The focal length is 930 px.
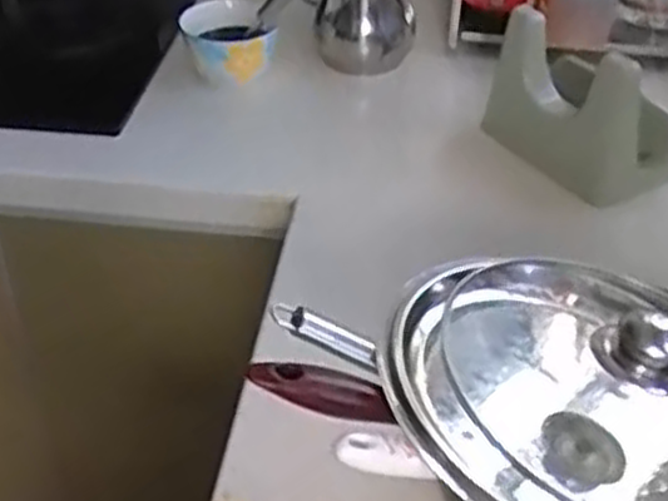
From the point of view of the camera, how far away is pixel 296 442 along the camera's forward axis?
64.9 cm

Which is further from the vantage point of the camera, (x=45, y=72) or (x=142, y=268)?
(x=142, y=268)

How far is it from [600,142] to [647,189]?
0.068m

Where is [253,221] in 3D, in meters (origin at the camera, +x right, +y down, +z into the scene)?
(-0.081, -0.030, 0.931)

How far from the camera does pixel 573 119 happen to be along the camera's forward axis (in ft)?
2.910

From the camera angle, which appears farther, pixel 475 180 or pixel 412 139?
pixel 412 139

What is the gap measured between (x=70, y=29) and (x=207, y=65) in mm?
178

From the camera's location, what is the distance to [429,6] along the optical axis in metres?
1.270

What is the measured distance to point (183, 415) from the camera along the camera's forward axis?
1.447 meters

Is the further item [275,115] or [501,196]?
[275,115]

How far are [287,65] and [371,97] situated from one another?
11.2cm

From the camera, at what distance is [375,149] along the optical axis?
1.129 m

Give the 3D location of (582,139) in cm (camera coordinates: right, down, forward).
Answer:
(23.3, -10.5, 88.3)

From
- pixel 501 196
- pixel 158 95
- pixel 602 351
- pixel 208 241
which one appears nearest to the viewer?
pixel 602 351

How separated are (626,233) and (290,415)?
398mm

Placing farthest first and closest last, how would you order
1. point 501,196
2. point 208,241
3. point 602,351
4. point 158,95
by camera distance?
point 208,241
point 158,95
point 501,196
point 602,351

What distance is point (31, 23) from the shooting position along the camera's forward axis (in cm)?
105.7

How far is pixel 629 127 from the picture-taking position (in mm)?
859

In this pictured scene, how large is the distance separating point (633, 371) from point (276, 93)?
2.088ft

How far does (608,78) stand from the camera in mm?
836

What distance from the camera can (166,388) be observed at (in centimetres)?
143.4

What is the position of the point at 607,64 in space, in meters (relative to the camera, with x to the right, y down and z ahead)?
(0.242, -0.165, 0.831)

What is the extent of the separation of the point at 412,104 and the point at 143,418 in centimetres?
69.7
